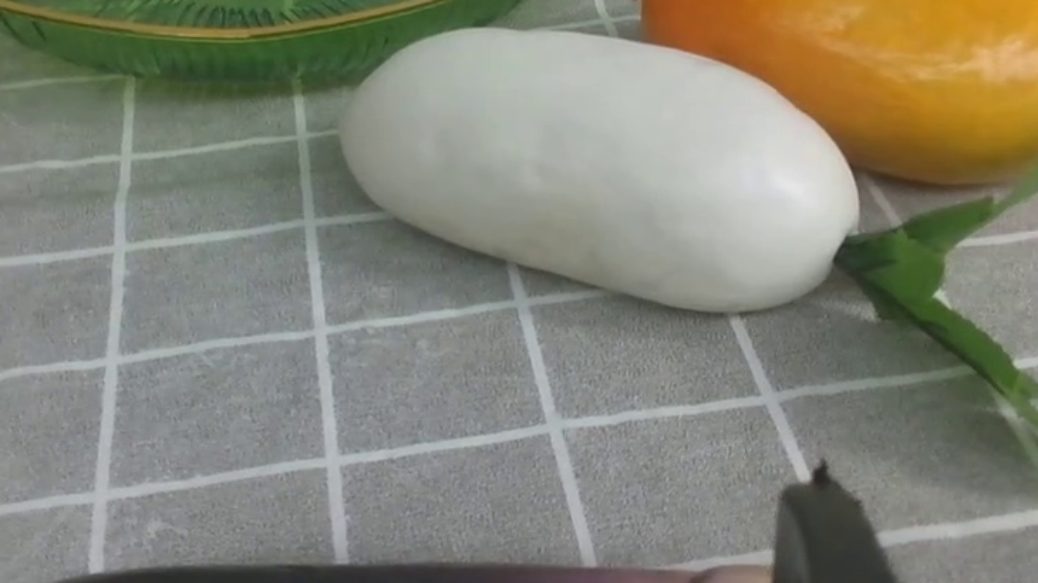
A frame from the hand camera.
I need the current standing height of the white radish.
0.048 m

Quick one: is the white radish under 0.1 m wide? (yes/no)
yes

